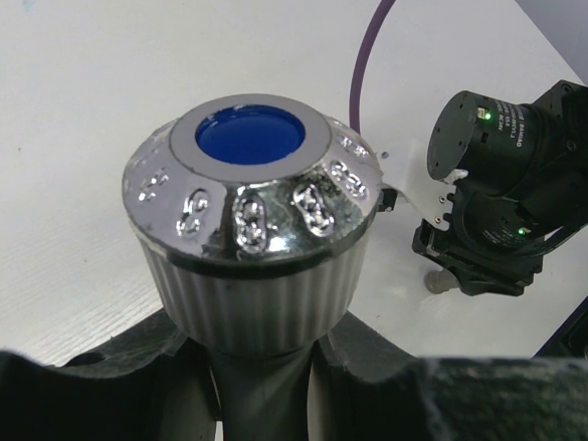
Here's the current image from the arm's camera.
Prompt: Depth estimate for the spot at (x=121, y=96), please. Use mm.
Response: 441 millimetres.

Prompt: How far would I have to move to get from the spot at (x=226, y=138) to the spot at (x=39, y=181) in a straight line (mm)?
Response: 384 millimetres.

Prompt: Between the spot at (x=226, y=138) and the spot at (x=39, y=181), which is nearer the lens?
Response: The spot at (x=226, y=138).

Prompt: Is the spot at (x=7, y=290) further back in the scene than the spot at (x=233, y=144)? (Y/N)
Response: Y.

